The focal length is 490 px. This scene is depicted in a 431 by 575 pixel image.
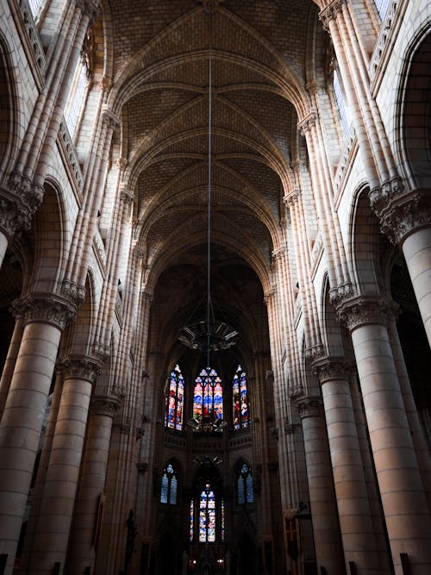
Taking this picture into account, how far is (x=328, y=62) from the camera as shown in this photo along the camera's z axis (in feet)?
58.9

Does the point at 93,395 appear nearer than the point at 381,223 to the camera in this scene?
No

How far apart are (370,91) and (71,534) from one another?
14518 mm

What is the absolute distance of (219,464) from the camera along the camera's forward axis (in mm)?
39250

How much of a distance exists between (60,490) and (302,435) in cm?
1190

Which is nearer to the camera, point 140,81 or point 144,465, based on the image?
point 140,81

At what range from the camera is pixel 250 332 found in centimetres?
3659

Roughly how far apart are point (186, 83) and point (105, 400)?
13.3 meters

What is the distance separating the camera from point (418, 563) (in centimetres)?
855

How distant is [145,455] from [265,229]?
15003mm

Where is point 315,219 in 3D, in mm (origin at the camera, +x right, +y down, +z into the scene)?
(3776, -2583, 18750)

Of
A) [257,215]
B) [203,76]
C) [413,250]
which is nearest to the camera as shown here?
[413,250]

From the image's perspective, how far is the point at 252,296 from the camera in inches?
1419

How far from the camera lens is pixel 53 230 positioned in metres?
12.5

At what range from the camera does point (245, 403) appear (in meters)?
41.6

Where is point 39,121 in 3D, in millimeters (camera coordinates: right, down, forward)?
(-3708, -3500, 10398)

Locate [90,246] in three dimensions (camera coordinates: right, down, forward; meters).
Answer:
(-3.39, -1.12, 13.44)

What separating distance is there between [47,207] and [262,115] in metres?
12.9

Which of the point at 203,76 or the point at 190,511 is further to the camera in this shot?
the point at 190,511

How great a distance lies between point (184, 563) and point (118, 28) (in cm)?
3053

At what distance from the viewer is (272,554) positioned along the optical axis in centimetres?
2655

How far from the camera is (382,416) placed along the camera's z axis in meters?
9.98

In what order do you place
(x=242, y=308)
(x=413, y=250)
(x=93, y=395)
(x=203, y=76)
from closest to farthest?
1. (x=413, y=250)
2. (x=93, y=395)
3. (x=203, y=76)
4. (x=242, y=308)
